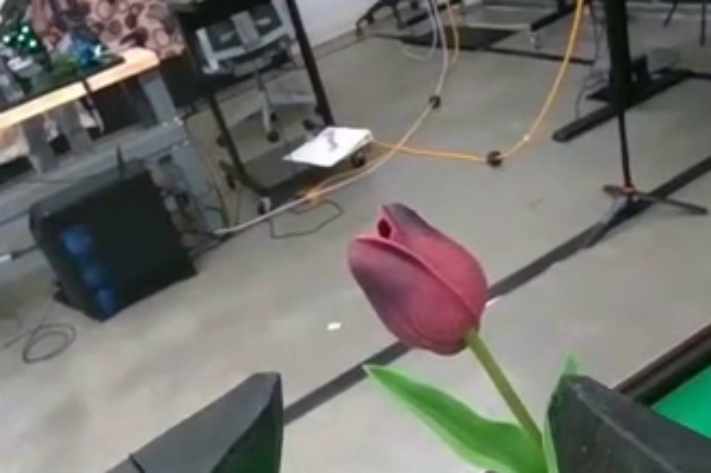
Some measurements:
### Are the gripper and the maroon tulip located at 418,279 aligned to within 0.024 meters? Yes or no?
Yes.

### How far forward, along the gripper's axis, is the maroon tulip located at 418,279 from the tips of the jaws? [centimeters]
~9.4 centimeters.

